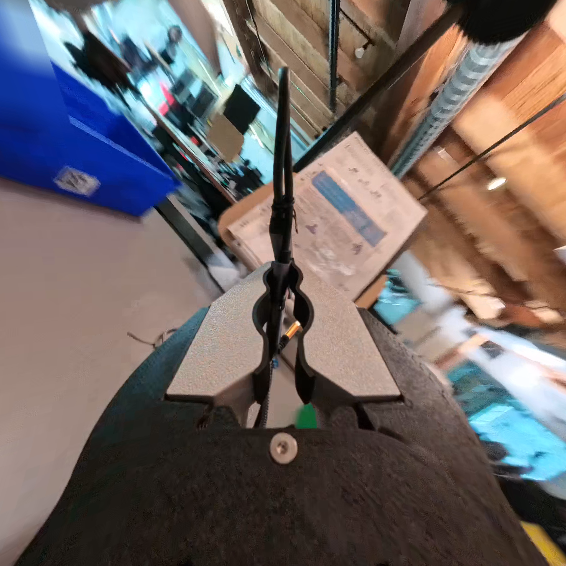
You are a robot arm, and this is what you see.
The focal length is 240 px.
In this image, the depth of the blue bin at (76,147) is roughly 28.1 cm.
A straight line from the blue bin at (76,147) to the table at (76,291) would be 17.8 cm long.
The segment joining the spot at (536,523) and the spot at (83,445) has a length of 392.4 cm.
